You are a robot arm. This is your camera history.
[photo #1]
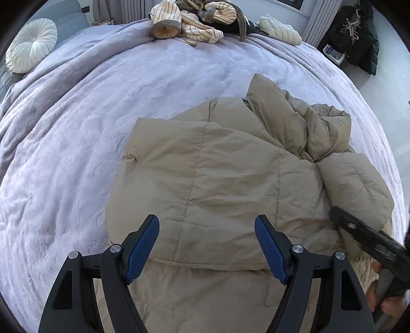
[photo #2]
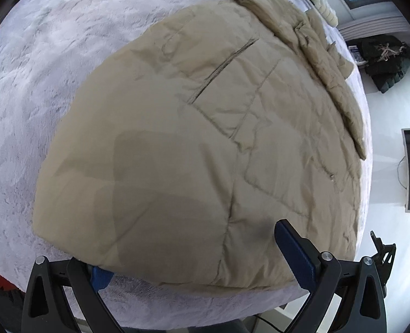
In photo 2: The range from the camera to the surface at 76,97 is 62 millimetres.
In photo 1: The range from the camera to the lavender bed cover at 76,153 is 208 millimetres.
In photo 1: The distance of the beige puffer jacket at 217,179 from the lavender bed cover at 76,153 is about 245 millimetres.
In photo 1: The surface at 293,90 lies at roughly 333 millimetres from the camera.
